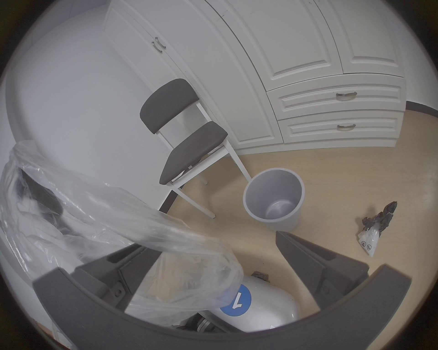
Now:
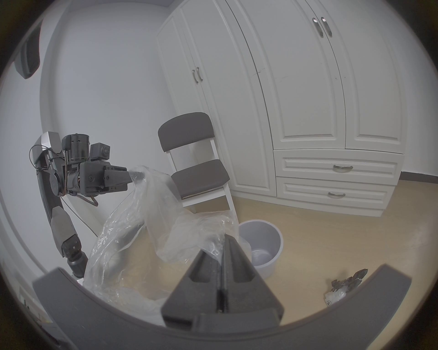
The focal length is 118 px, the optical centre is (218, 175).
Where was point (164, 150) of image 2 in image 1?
[153, 132]
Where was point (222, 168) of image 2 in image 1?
[218, 127]
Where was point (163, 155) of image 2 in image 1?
[154, 137]
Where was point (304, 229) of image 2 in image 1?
[320, 170]
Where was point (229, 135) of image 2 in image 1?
[214, 92]
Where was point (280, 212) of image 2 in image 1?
[291, 158]
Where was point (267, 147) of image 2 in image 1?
[259, 91]
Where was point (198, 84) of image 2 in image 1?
[163, 53]
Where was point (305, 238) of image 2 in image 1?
[324, 178]
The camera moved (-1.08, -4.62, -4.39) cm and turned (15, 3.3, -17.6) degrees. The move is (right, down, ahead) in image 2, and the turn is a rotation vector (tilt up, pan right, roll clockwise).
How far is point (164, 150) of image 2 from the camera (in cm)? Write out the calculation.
Match in image 1: (153, 132)
Lens distortion: too large to triangulate
Depth by eye ≈ 79.6 cm
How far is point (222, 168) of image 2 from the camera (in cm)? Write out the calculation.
Match in image 1: (218, 127)
Lens distortion: small
Without the rotation = (218, 127) rotated by (-15, -3.3, 17.6) degrees = (221, 161)
Parallax in y = 161 − 168 = -7 px, too small to triangulate
Depth by eye ≈ 65.8 cm
